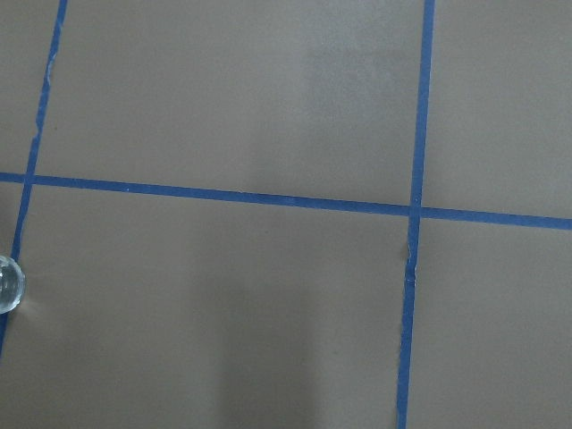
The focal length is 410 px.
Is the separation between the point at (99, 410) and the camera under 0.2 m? no
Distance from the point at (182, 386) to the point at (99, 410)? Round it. 0.09 m
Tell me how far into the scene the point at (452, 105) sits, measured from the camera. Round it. 0.40 m
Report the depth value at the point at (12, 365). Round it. 0.42 m
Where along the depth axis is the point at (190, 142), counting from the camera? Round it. 0.43 m
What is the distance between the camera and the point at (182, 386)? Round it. 0.40 m
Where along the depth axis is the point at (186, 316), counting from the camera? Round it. 0.40 m
